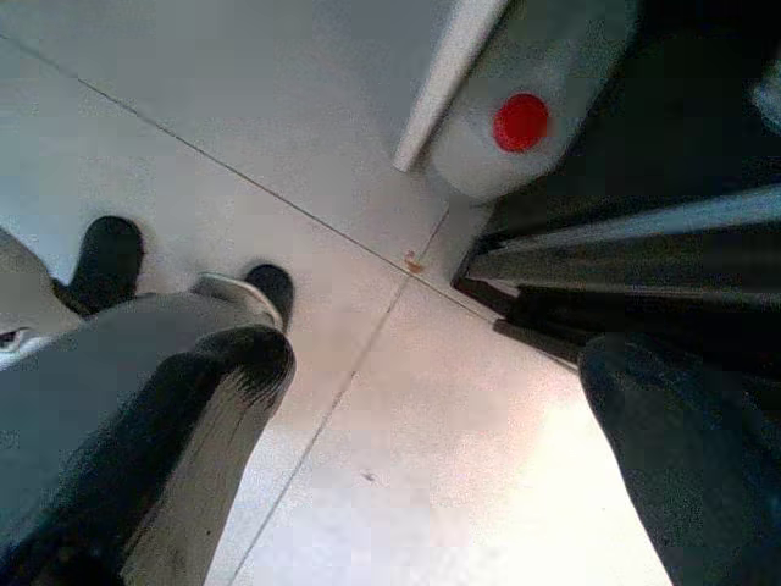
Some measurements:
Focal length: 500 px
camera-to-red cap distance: 40.6 cm
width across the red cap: 4.5 cm
